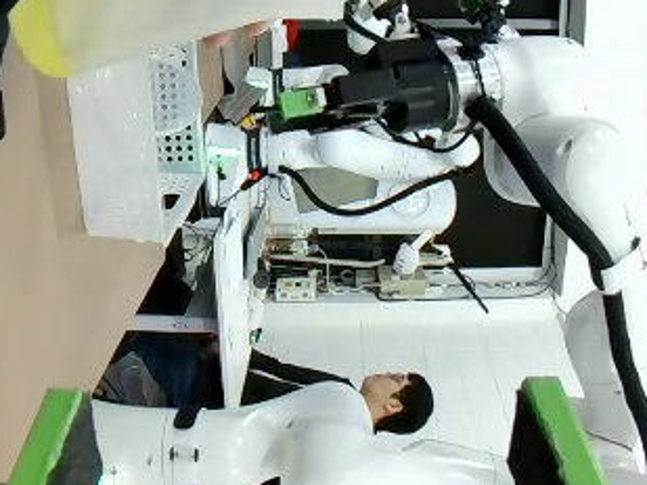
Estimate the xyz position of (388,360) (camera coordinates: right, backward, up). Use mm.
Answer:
(386, -4466, -706)

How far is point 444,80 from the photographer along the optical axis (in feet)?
2.288

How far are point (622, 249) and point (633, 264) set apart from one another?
0.098 feet

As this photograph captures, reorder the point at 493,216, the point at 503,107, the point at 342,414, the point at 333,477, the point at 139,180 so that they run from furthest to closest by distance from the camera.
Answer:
the point at 493,216 → the point at 342,414 → the point at 333,477 → the point at 503,107 → the point at 139,180

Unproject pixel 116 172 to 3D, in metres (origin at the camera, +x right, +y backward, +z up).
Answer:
(-0.175, -0.622, 0.058)

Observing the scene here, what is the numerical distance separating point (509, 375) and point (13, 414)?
13.406 feet

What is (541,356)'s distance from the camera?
14.550 ft

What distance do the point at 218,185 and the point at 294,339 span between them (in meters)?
2.820

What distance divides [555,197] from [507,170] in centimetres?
7.0

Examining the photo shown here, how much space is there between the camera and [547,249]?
4.990m

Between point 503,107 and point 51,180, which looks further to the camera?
point 503,107

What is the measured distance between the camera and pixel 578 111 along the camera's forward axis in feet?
2.422

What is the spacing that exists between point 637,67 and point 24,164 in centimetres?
435.2

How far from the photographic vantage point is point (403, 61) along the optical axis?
704 millimetres

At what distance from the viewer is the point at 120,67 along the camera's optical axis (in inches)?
23.11

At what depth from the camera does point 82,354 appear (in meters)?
0.641

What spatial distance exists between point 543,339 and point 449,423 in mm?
1032

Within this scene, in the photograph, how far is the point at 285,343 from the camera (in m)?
4.604

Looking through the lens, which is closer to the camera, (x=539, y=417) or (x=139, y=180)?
(x=539, y=417)

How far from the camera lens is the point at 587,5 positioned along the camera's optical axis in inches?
158.63

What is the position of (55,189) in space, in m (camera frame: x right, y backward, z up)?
(-0.213, -0.575, 0.041)

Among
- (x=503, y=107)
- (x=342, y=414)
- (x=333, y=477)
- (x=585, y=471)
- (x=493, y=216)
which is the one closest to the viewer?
(x=585, y=471)

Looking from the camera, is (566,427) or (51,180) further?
(51,180)
